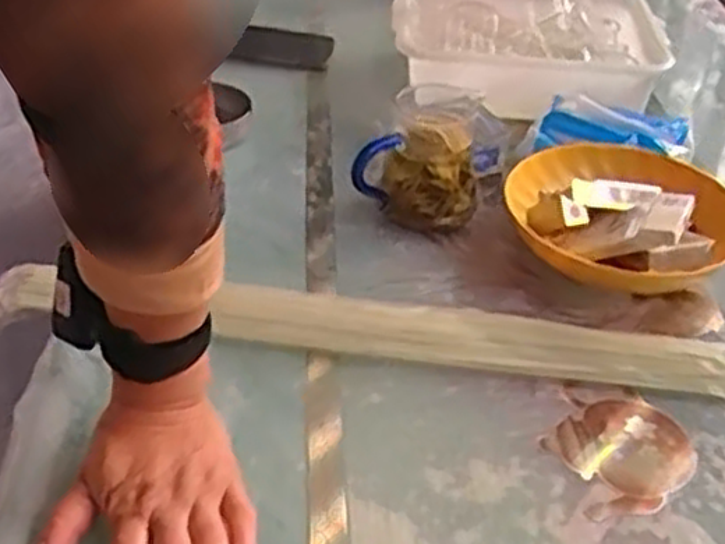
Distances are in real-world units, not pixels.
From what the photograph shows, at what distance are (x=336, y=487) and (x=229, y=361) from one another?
0.137 meters

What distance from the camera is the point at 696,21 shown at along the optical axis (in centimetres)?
132.5

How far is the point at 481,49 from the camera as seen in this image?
1017mm

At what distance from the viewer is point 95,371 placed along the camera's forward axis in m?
0.681

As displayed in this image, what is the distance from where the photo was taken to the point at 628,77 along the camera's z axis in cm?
95.6

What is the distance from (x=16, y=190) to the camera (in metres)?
1.641

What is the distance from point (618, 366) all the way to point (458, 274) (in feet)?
0.528

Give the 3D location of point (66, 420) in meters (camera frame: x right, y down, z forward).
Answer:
(-0.196, 0.098, 0.644)

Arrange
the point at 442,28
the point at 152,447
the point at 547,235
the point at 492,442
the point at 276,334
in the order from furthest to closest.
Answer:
the point at 442,28 > the point at 547,235 > the point at 276,334 > the point at 492,442 > the point at 152,447

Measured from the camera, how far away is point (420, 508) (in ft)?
1.944

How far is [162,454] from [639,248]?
0.388 metres

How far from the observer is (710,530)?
0.588m

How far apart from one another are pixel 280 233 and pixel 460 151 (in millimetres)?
167

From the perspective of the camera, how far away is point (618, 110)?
0.907m

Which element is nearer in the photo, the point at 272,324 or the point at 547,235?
the point at 272,324

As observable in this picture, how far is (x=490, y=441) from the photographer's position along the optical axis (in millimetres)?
644

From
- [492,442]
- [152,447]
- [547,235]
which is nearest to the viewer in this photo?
[152,447]

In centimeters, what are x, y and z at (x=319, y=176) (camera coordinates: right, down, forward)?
(-4.0, -9.0, 90.6)

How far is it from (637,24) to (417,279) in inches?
18.81

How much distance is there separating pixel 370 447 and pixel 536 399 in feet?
0.410

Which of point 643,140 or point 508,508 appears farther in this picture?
point 643,140

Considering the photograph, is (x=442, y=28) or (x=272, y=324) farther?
(x=442, y=28)

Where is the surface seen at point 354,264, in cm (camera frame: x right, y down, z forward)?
(-0.6, -0.6, 80.5)
